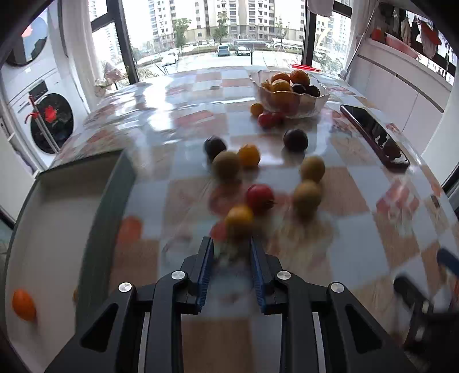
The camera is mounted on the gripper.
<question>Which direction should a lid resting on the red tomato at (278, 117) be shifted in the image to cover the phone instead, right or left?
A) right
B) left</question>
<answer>A</answer>
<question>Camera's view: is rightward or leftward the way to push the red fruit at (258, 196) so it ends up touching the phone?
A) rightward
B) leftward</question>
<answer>A</answer>
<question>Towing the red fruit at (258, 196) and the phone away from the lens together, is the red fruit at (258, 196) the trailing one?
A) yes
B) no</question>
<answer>A</answer>
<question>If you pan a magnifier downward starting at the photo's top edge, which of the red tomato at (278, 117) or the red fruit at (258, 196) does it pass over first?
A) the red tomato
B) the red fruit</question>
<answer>A</answer>
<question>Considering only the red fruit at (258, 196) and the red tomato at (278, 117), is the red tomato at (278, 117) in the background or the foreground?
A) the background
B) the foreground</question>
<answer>A</answer>
